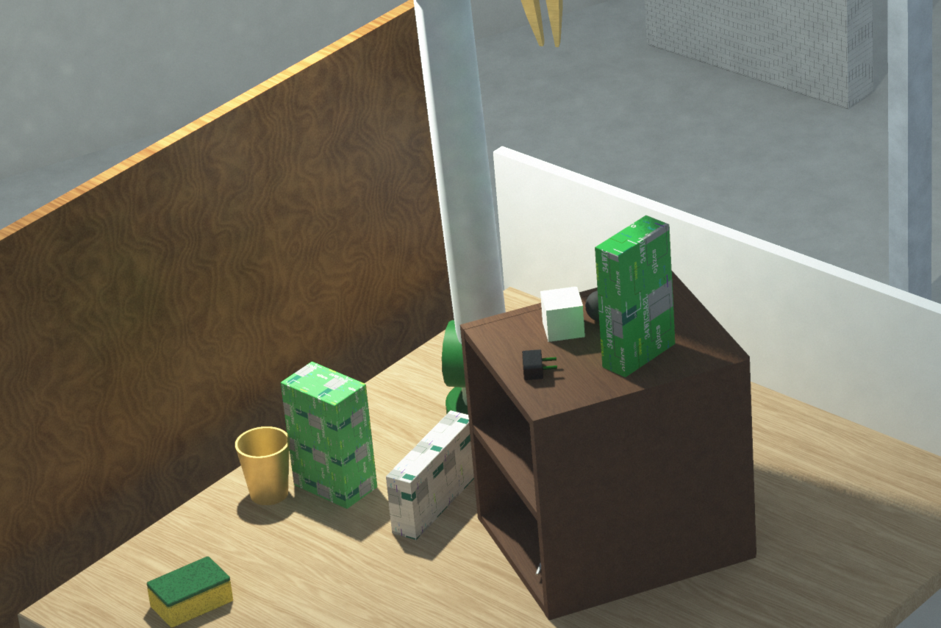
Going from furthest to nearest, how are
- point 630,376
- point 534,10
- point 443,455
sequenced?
1. point 534,10
2. point 443,455
3. point 630,376

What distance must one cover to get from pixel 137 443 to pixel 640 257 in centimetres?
82.5

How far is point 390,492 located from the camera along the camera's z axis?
4.053 metres

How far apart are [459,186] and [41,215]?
544mm

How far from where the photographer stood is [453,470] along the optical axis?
412.5 cm

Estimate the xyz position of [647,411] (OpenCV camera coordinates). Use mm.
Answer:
(217, 120, 3804)

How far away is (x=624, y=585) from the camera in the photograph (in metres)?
3.926

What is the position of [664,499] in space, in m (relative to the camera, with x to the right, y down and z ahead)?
(0.243, 0.233, 3.882)

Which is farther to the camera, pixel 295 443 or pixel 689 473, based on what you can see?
pixel 295 443

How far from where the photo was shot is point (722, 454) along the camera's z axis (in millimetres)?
3881

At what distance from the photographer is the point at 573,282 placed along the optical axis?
4495 mm

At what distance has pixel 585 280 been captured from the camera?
14.682 feet

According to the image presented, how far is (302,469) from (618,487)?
1.722 ft

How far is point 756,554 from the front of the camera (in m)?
3.991

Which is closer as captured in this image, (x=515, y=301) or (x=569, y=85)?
(x=515, y=301)

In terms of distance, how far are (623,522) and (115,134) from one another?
10.392ft

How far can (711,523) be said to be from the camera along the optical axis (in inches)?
154.71
